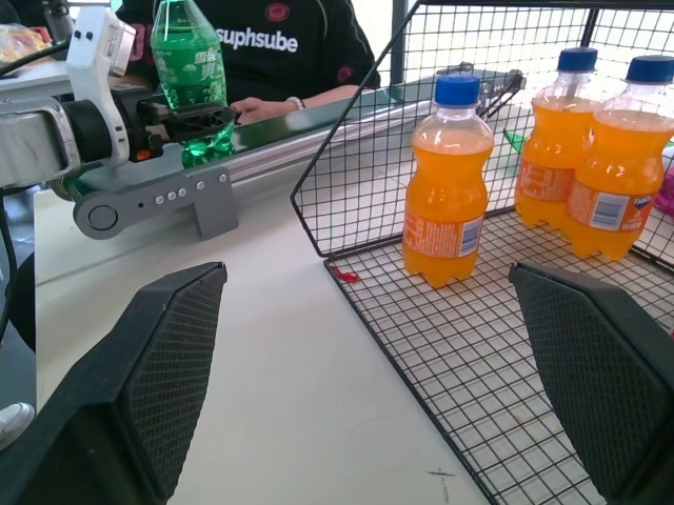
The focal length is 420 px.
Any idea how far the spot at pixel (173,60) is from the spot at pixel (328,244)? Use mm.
My estimate is 222 mm.
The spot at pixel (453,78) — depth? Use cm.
The camera is 27.6 cm from the spot at pixel (453,78).
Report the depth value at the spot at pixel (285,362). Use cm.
About 28.4 cm from the camera.
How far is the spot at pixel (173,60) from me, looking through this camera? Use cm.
37.7 cm from the camera.
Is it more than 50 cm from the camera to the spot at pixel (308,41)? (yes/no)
yes
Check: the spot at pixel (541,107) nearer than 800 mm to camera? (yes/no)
yes
